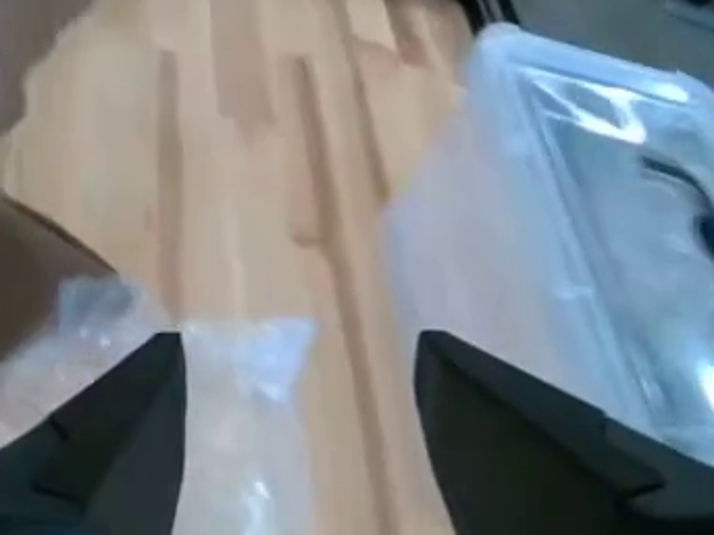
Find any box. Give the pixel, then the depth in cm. <640, 279>, 34.2 cm
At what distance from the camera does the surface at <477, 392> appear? 8.8 cm
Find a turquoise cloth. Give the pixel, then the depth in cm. turquoise cloth not found
